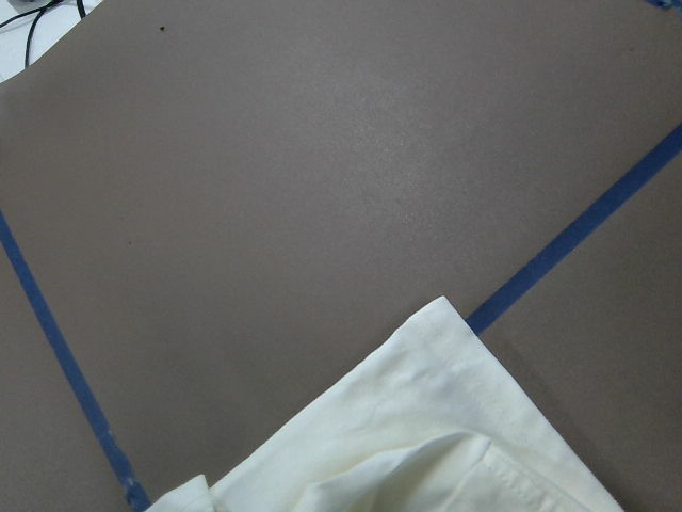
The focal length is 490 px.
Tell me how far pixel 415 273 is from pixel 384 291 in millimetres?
19

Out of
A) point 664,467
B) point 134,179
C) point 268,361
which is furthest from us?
point 134,179

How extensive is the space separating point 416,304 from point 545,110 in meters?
0.129

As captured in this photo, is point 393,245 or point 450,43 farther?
point 450,43

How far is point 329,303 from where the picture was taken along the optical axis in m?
0.272

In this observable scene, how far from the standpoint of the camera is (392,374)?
0.245 metres

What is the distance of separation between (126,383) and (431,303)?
0.608 ft

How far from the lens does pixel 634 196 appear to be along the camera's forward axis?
0.801 ft

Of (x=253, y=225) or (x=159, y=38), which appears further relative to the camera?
(x=159, y=38)

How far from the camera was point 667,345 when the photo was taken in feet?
0.721

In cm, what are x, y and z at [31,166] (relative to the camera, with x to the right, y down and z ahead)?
(-23.7, -6.7, 37.5)

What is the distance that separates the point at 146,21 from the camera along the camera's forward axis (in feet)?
1.283

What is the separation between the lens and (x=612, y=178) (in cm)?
25.0

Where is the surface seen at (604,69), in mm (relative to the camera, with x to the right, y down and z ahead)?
(144, -101, 270)

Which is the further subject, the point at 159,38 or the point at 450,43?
the point at 159,38

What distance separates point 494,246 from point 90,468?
258 millimetres

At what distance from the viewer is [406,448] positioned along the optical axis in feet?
0.759

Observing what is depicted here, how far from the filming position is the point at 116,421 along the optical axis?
0.286m

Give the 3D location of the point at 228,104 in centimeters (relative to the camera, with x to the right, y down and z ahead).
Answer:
(-7.8, -10.3, 33.9)

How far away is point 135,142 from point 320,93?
0.457 feet

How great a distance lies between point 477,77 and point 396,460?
0.711ft

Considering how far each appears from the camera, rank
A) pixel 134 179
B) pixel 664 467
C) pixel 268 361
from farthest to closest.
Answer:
pixel 134 179 → pixel 268 361 → pixel 664 467

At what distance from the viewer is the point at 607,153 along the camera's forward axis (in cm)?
25.4
